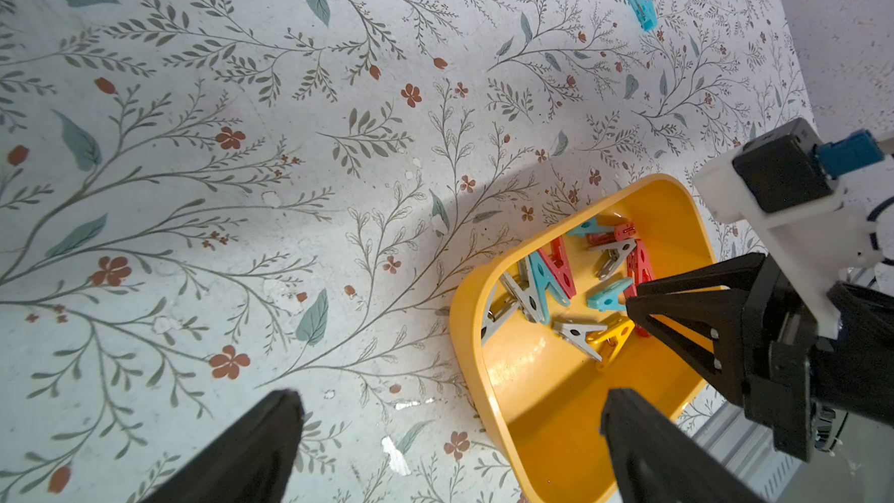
the shallow yellow plastic storage box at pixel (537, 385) from gripper fingertips: 210 mm
approach-axis distance from the jaw tips to the red clothespin at pixel (557, 263): 186 mm
left/right shift for the red clothespin at pixel (557, 263): 80 mm to the right
